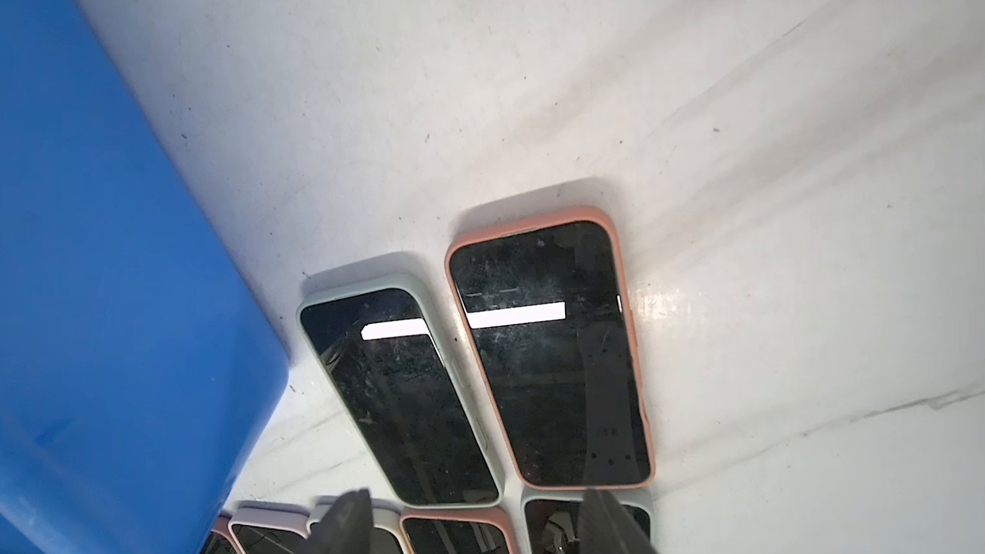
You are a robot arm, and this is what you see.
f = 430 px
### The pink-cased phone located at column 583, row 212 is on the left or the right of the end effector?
Right, that's it.

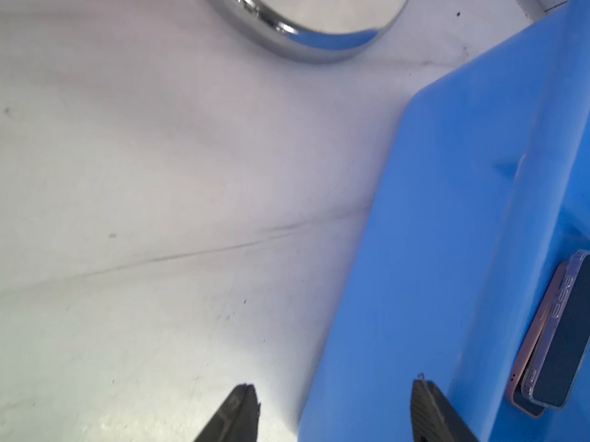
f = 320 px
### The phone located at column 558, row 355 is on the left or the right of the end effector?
Right, that's it.

